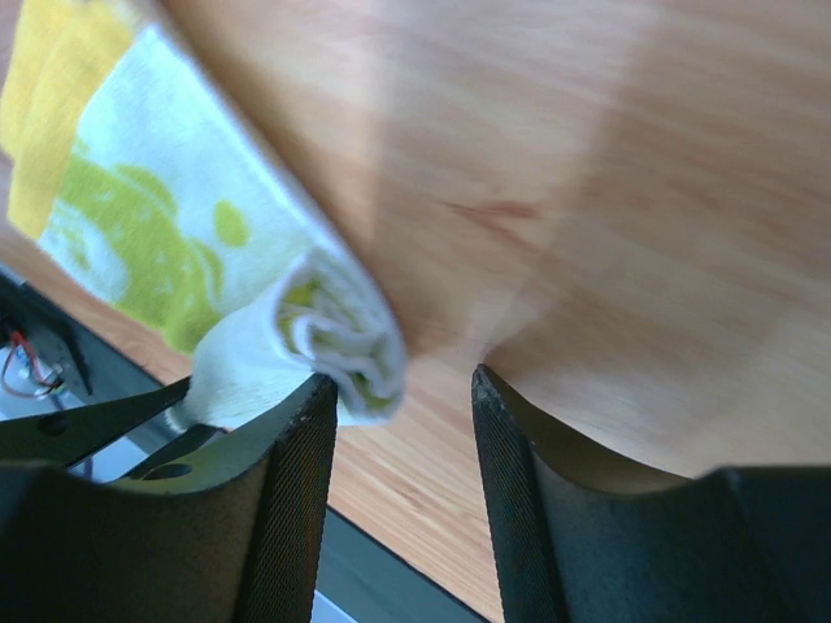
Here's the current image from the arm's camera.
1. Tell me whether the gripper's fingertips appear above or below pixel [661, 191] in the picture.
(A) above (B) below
(B)
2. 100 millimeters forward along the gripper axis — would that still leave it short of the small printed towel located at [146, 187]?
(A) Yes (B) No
(B)
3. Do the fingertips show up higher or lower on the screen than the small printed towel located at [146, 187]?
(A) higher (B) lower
(B)
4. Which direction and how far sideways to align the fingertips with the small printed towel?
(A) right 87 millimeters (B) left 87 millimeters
(B)
